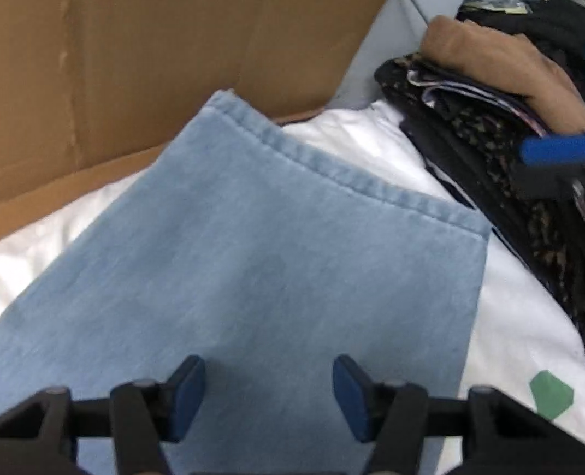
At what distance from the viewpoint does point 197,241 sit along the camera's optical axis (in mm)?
220

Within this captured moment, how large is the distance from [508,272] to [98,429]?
0.292 meters

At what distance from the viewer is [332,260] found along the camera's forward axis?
23.5cm

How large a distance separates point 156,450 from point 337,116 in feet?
1.024

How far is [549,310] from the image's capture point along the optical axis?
0.874 feet

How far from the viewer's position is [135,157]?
0.871 ft

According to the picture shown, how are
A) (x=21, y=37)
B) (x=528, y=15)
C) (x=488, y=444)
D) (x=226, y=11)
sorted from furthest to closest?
(x=528, y=15) > (x=226, y=11) > (x=21, y=37) > (x=488, y=444)

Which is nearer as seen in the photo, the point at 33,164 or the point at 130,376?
the point at 130,376

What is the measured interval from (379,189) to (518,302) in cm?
13.6

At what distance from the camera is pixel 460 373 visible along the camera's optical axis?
206 mm

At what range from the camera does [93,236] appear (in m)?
0.202

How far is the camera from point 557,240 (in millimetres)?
254

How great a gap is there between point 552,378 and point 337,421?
179 mm

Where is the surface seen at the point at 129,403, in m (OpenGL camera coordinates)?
(-0.038, -0.038, -0.083)

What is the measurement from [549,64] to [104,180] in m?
0.421

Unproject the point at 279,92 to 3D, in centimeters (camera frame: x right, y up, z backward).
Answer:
(-0.9, 11.5, -30.6)

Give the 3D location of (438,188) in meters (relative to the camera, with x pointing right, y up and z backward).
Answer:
(0.120, 0.041, -0.315)

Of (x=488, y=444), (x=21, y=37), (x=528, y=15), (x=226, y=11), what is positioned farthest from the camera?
(x=528, y=15)

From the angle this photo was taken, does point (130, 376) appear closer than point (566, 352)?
Yes

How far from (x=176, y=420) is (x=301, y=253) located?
14.8cm

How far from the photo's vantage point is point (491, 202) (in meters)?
0.299

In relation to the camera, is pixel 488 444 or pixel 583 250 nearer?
pixel 488 444

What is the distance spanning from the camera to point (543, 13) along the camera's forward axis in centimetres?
36.9
